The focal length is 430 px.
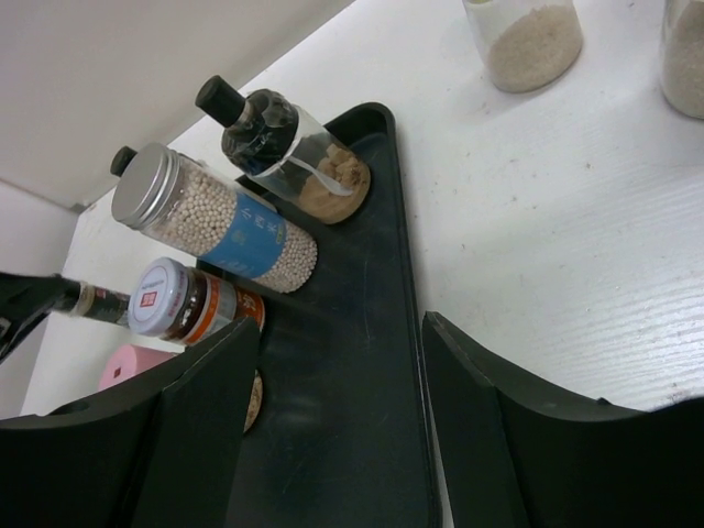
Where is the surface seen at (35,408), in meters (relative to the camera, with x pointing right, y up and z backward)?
(-0.465, -0.206, -0.625)

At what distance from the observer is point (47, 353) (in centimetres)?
66.9

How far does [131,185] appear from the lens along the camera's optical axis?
279 millimetres

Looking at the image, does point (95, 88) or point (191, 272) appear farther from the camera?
point (95, 88)

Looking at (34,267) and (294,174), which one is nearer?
(294,174)

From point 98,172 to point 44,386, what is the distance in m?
0.37

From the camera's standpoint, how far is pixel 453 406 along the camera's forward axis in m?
0.11

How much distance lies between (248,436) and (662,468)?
349mm

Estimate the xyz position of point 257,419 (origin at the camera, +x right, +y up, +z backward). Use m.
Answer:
(-0.077, -0.122, -0.347)

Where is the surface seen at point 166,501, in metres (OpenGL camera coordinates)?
(-0.034, -0.042, -0.078)

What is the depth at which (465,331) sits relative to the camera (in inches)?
10.54

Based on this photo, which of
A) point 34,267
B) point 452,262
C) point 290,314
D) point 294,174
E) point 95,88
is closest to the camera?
point 452,262

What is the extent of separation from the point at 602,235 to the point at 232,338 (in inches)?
8.35

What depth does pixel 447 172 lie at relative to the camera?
32.0cm

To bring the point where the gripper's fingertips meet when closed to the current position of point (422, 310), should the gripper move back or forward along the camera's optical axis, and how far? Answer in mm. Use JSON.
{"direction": "forward", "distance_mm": 141}

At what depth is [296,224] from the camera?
403mm

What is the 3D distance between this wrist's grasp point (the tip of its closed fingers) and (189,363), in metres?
0.06

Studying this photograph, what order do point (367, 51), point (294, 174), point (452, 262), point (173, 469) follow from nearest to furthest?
point (173, 469) → point (452, 262) → point (294, 174) → point (367, 51)

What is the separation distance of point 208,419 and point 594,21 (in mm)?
339

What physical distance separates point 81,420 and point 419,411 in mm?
217

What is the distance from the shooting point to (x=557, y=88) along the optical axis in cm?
28.8

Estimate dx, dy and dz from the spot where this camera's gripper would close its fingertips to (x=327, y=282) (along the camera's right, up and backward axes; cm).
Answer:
(-1.7, 0.8, -20.4)

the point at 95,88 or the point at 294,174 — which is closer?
the point at 294,174

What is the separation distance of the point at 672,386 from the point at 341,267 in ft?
0.74

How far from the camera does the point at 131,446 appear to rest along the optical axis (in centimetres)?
6.6

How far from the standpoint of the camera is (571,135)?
27.0cm

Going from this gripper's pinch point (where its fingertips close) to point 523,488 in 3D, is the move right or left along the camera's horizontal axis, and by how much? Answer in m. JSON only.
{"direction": "right", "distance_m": 0.030}
